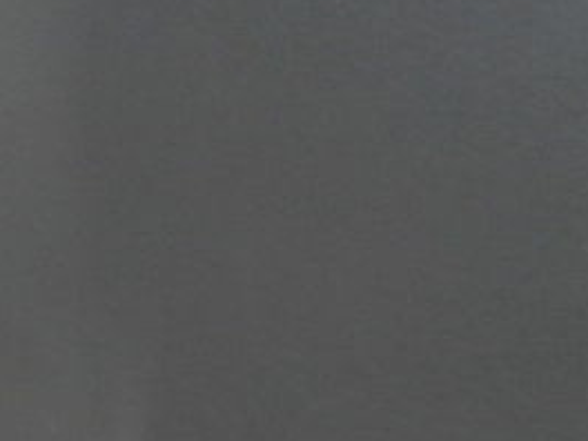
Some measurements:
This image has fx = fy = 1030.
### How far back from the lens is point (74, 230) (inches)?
11.5 inches.

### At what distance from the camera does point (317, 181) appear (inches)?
11.1 inches.

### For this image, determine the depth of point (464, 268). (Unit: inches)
10.7 inches.

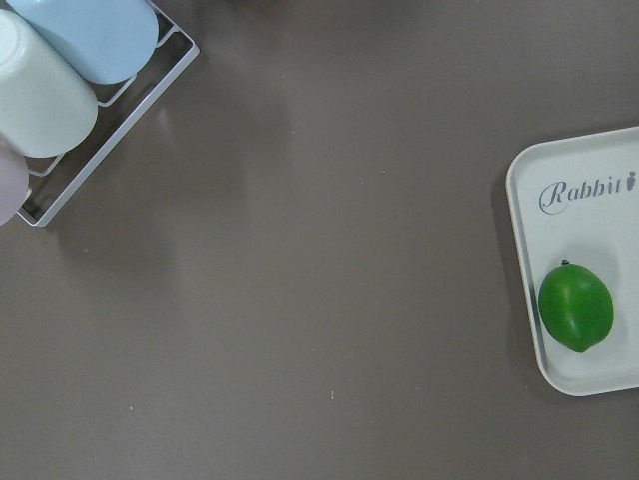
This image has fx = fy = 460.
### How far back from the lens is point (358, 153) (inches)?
16.6 inches.

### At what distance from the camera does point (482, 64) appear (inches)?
16.4 inches.

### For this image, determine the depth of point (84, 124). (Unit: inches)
13.7 inches.

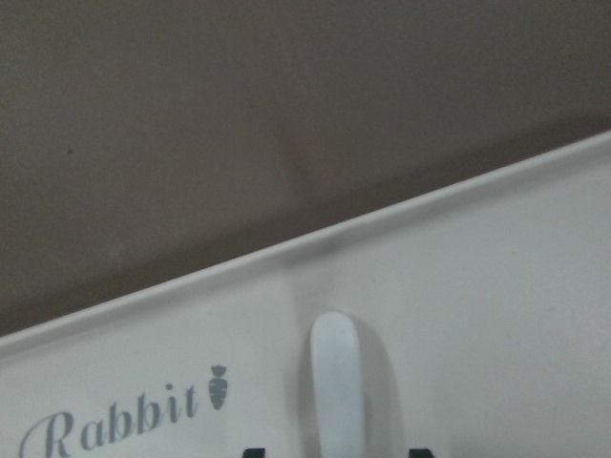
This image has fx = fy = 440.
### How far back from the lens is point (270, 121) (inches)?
6.3 inches.

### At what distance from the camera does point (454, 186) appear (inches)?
6.1 inches.

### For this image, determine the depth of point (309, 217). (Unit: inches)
6.4 inches.

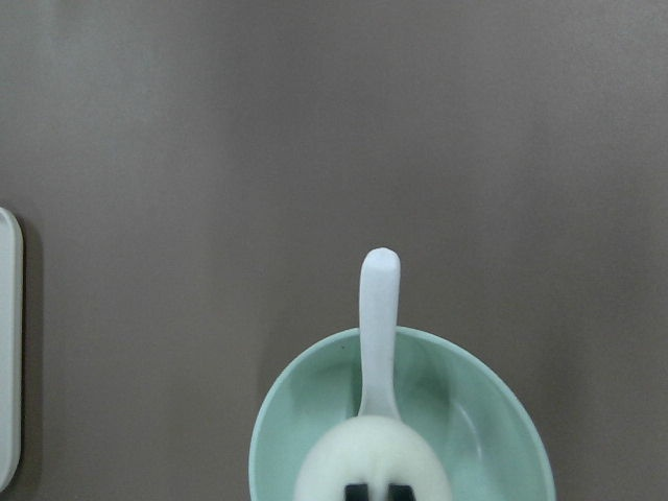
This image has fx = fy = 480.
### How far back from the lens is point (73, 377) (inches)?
13.5 inches.

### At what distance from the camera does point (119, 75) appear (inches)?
14.5 inches.

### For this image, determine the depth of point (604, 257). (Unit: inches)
9.5 inches.

